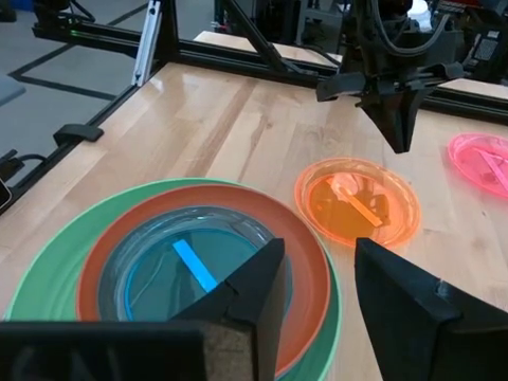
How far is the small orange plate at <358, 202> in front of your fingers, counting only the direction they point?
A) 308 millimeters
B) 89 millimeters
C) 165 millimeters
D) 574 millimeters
A)
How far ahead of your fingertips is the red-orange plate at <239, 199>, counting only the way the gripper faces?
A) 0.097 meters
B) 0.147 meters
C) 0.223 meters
C)
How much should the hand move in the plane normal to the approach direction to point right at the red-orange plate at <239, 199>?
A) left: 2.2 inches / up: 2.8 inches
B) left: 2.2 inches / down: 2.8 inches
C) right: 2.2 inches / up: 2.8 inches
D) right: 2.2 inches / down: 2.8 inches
B)
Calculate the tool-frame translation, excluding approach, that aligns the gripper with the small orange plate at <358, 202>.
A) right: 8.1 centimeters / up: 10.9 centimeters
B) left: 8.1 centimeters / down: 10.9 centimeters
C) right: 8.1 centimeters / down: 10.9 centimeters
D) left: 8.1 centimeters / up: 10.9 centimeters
C)
